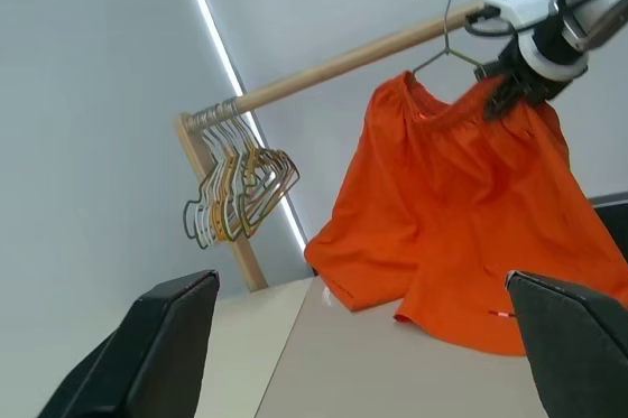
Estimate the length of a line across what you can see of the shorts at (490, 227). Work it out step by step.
Real span ≈ 28.1 cm
Opposite edges: (442, 340), (544, 103)
Span in pixels = sqrt((544 - 442)^2 + (340 - 103)^2) = 258 px
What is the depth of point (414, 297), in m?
0.539
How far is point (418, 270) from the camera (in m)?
0.590
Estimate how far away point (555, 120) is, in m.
0.483
